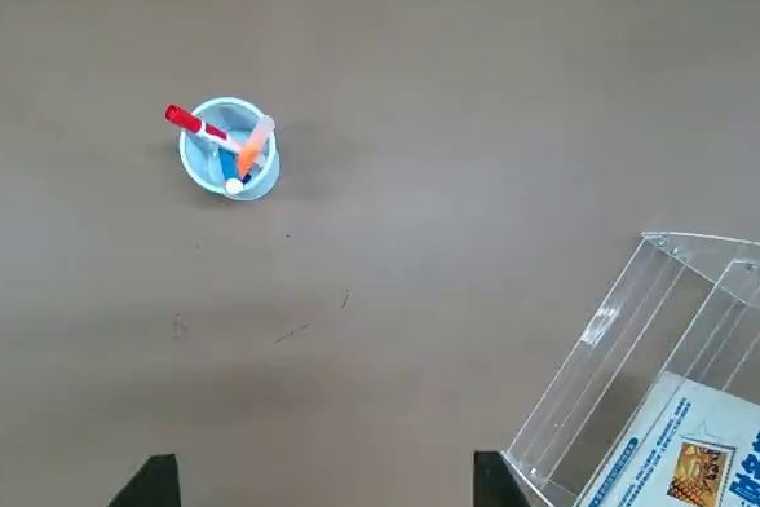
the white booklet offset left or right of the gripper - right 11.8 inches
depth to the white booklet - 17.4 inches
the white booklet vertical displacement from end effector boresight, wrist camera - down 6.0 inches
